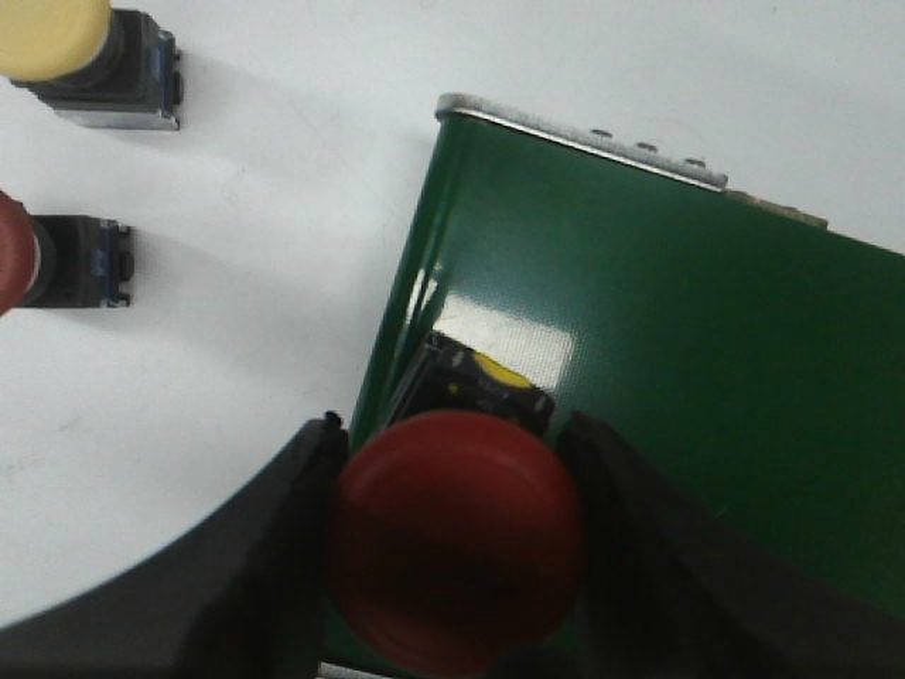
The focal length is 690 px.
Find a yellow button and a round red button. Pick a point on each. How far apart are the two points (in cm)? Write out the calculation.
Yellow button: pixel (51, 38), depth ≈ 17.2 cm
Round red button: pixel (17, 236), depth ≈ 17.2 cm
Gap across the image ≈ 4.9 cm
Depth gap = 17.2 − 17.2 = 0.0 cm
Total distance = √(gap across the image² + depth gap²) = √(4.9² + 0.0²) = 4.9 cm
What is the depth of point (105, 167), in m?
0.24
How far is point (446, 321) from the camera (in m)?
0.18
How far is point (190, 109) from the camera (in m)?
0.25
